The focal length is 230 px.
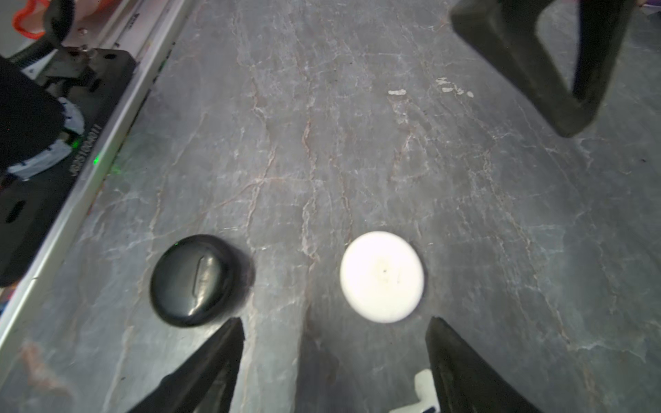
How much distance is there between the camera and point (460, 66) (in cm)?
23.5

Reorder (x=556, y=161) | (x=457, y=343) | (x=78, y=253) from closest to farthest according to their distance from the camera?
1. (x=457, y=343)
2. (x=78, y=253)
3. (x=556, y=161)

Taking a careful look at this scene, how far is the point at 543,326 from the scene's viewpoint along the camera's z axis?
14.2 centimetres

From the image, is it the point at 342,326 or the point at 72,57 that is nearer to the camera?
the point at 342,326

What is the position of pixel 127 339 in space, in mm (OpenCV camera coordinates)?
(-120, 77, 135)

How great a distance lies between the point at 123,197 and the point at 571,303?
1.029 ft

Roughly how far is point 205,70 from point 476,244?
0.275 metres

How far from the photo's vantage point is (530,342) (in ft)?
0.454

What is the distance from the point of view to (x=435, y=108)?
0.694 ft

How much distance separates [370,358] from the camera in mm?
134

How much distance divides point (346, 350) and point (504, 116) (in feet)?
0.737

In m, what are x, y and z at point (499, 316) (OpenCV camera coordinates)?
(0.102, 0.069, 0.144)

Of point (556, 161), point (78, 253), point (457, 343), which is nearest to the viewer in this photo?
point (457, 343)

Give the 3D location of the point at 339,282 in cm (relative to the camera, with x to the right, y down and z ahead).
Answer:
(0.3, 5.1, 15.0)

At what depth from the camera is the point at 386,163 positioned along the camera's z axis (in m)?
0.187

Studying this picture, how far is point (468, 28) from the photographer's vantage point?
0.081 meters

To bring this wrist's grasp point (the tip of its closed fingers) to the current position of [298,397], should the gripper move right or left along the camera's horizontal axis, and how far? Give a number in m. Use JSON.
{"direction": "left", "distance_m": 0.018}

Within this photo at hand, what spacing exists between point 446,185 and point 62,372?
0.859ft

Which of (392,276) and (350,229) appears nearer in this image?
(392,276)

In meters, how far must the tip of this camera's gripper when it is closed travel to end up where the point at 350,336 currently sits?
0.052

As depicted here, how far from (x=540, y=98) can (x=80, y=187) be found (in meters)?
0.281

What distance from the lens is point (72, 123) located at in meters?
0.175

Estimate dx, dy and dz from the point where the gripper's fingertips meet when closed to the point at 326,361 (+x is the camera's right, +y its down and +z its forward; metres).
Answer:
(-0.003, 0.037, 0.038)

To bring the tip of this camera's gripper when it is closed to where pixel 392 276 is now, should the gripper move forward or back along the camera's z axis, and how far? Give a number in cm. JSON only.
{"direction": "forward", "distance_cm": 3.9}

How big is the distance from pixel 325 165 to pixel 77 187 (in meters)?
0.182

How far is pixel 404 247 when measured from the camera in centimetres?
14.1
